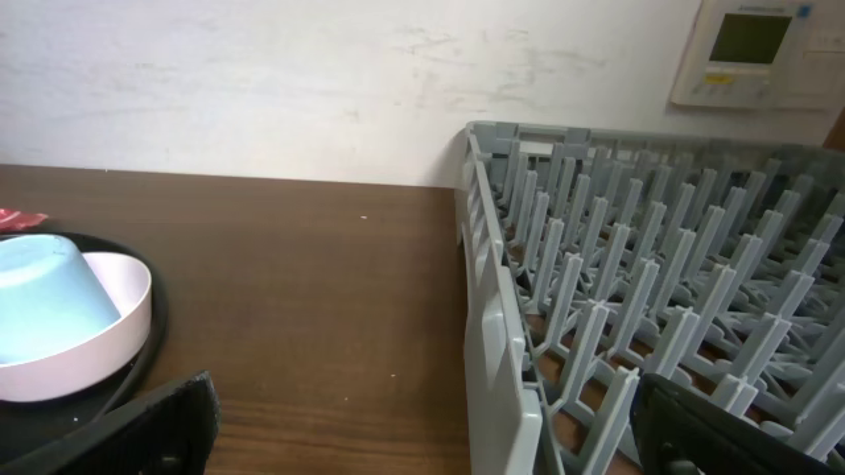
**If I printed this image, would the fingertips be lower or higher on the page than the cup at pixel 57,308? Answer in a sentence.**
The fingertips are lower in the image.

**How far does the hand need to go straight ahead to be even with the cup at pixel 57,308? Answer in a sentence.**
Along the tool axis, the cup at pixel 57,308 sits beyond the tool tip by 149 millimetres.

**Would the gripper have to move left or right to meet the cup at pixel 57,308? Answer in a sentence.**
To reach the cup at pixel 57,308, the hand has to go left.

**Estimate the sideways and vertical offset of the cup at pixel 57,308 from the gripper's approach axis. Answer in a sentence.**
The in-plane displacement from the gripper axis to the cup at pixel 57,308 amounts to 226 millimetres left and 80 millimetres down.

